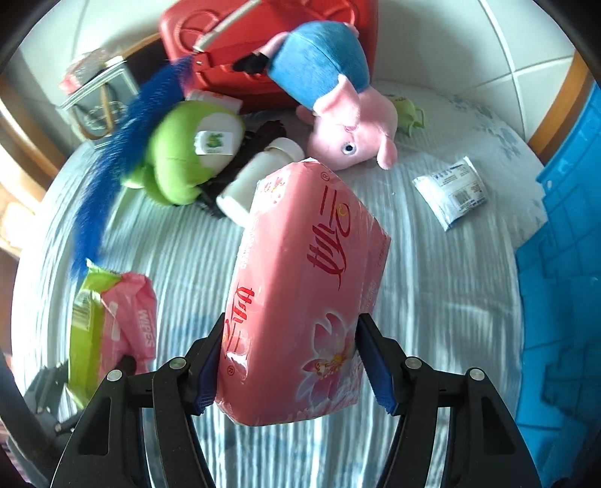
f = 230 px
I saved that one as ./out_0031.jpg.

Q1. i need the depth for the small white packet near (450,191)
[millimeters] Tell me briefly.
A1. Its depth is about 232 mm.

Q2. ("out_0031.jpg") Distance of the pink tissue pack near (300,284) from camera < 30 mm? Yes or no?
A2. no

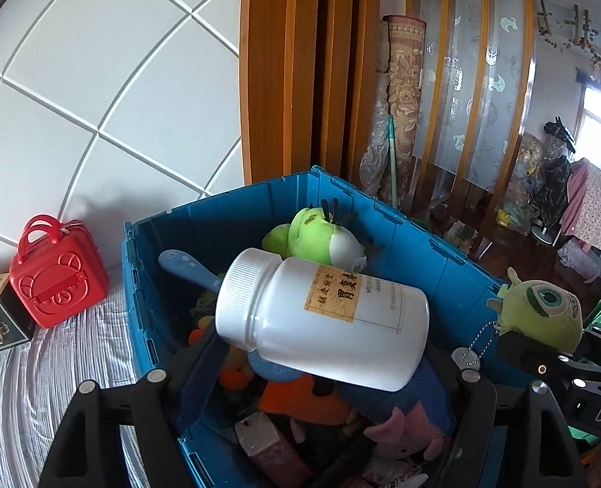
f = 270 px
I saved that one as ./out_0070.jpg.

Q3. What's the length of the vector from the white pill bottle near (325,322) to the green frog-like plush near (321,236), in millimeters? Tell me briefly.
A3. 318 mm or so.

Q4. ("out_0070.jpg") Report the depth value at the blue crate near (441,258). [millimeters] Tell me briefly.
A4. 348 mm from the camera.

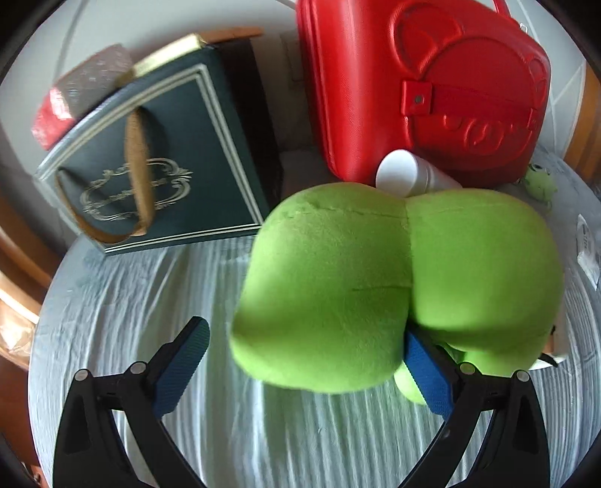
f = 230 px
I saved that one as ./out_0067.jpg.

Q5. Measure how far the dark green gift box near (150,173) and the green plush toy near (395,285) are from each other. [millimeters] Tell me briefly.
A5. Best guess: 194 mm.

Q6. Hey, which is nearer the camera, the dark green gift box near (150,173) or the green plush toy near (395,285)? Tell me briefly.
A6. It's the green plush toy.

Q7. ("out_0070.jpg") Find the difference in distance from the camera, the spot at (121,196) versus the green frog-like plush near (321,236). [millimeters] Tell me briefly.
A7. Close to 265 mm.

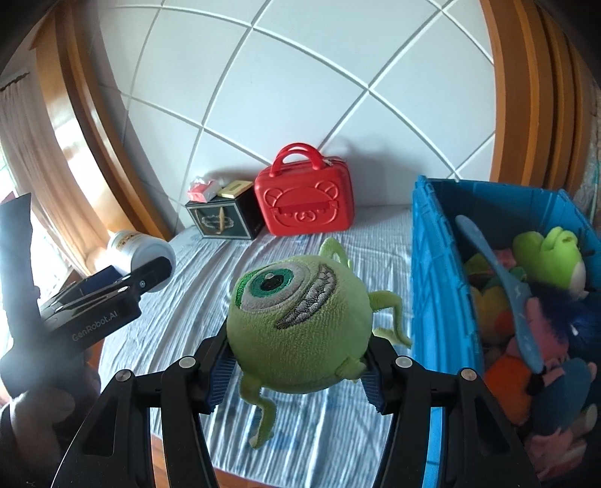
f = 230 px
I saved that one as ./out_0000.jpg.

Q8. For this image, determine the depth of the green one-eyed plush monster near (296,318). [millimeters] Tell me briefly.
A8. That's 77 mm.

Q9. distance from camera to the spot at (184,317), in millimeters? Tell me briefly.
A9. 662 mm or so.

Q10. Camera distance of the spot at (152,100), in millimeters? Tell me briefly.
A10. Maybe 644 mm.

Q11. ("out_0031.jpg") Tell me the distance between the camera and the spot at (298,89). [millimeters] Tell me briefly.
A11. 195 mm from the camera.

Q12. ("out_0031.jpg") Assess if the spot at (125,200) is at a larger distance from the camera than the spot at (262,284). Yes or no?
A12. yes

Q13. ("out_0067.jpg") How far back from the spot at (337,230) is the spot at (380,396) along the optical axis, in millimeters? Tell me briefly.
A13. Close to 39 mm.

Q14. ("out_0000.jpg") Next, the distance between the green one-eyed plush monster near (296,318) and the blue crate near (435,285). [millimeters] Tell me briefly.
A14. They're about 234 mm apart.

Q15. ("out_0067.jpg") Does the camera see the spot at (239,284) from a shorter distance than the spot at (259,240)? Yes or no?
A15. no

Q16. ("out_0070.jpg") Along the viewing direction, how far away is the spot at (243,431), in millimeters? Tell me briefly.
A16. It's about 280 mm away.

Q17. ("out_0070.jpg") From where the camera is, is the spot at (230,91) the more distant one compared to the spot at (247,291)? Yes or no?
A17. yes

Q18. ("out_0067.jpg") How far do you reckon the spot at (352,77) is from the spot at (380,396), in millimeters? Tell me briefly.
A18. 222 mm or so.

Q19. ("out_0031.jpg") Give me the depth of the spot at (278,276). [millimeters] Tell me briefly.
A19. 83 mm, roughly.

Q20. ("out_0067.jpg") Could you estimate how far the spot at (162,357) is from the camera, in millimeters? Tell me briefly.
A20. Its depth is about 71 mm.

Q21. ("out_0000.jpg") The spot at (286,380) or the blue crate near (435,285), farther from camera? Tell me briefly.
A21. The blue crate near (435,285) is further away.

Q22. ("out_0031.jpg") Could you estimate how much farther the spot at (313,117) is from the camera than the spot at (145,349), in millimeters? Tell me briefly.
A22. About 119 mm further away.

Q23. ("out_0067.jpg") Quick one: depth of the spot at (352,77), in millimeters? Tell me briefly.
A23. That's 118 mm.

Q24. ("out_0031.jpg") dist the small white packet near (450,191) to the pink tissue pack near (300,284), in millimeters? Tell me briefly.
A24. My estimate is 257 mm.

